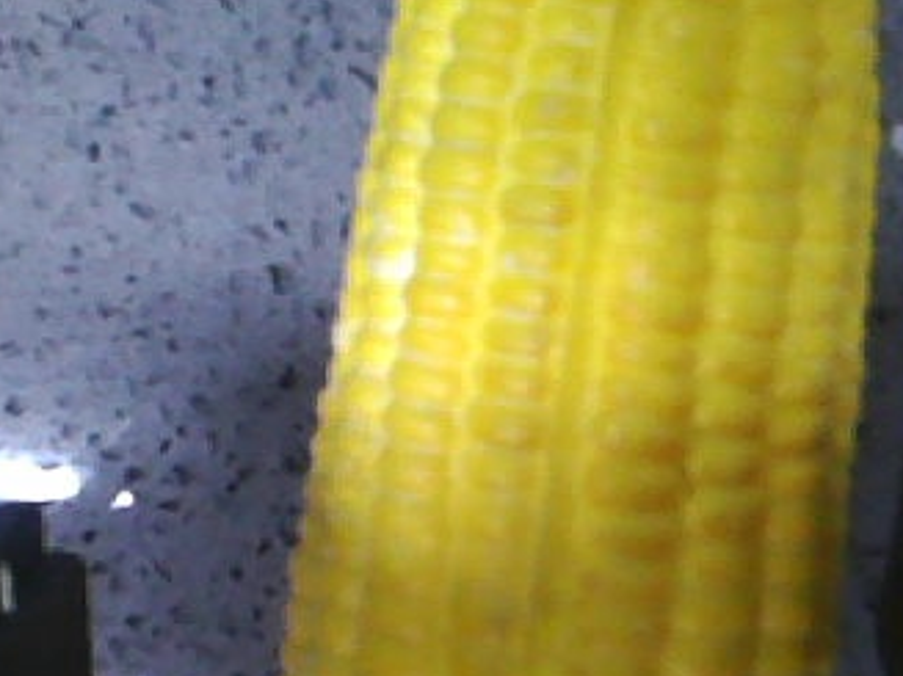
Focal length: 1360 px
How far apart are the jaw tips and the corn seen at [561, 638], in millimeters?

8

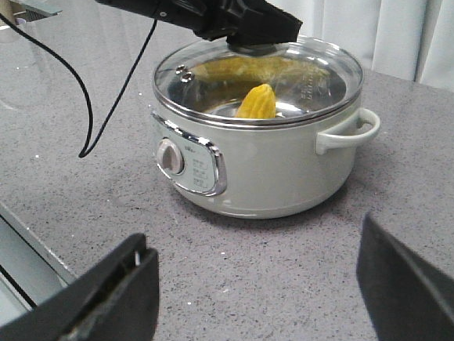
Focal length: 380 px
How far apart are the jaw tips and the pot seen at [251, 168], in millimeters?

254

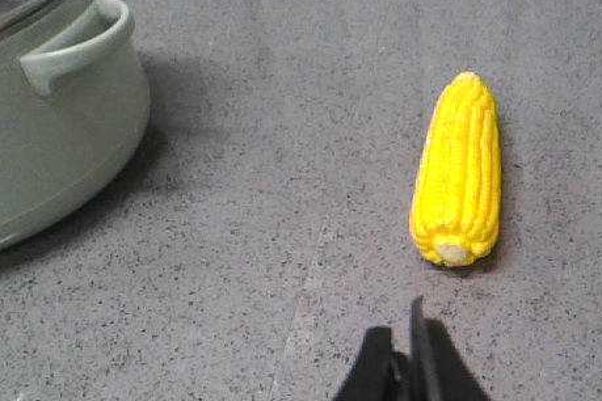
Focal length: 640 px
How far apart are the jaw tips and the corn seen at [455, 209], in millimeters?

239

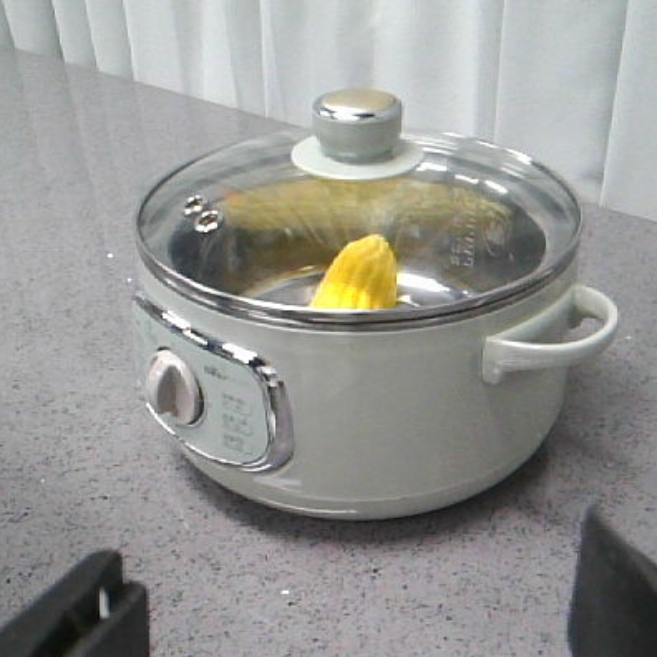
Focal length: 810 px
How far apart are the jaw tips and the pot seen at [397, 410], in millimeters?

259

